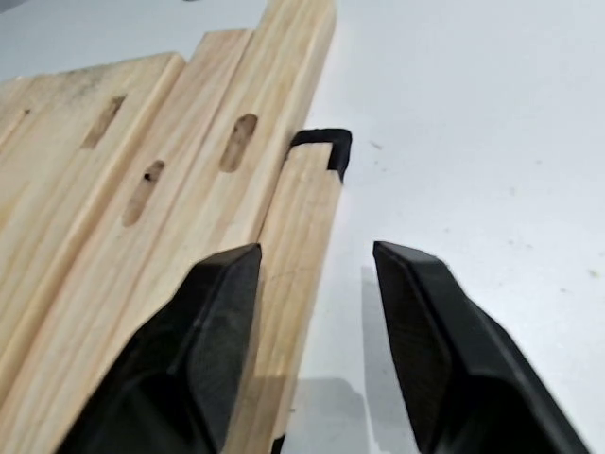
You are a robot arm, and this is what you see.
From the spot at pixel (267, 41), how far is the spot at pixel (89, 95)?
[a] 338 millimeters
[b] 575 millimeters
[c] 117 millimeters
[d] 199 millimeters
[c]

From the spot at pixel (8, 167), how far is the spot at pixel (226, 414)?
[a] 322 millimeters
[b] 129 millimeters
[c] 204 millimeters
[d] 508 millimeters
[c]

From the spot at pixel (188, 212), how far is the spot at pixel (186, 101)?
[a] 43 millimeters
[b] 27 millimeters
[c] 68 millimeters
[c]

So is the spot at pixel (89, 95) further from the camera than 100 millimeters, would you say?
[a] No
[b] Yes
[b]

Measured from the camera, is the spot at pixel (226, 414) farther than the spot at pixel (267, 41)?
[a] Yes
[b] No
[b]

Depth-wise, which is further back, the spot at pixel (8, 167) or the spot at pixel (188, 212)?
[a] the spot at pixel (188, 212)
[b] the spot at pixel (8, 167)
[b]

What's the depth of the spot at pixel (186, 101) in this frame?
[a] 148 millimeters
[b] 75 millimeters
[a]

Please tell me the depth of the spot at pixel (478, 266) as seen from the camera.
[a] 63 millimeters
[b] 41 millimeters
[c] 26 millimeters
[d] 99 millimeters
[d]

